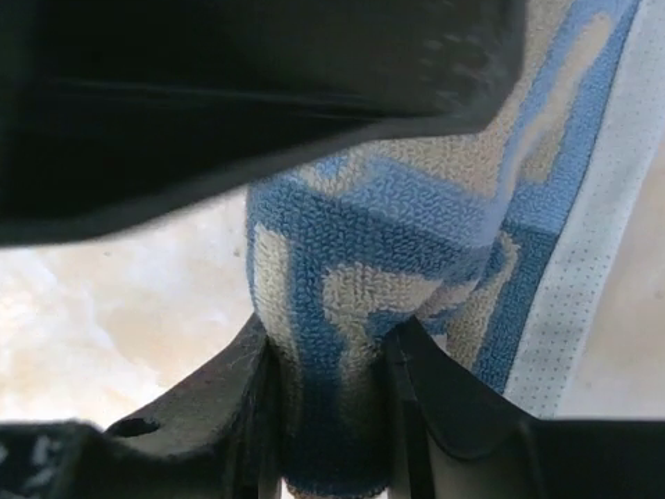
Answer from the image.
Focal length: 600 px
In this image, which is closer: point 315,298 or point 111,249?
point 315,298

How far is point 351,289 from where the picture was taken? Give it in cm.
10.9

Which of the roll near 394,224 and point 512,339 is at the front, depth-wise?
roll near 394,224

